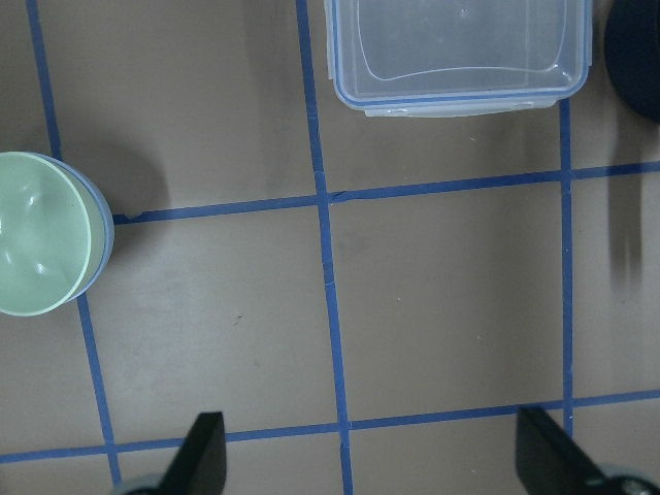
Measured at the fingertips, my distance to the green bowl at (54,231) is 41cm.
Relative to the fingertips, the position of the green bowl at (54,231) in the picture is higher.
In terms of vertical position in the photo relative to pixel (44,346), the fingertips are further down.
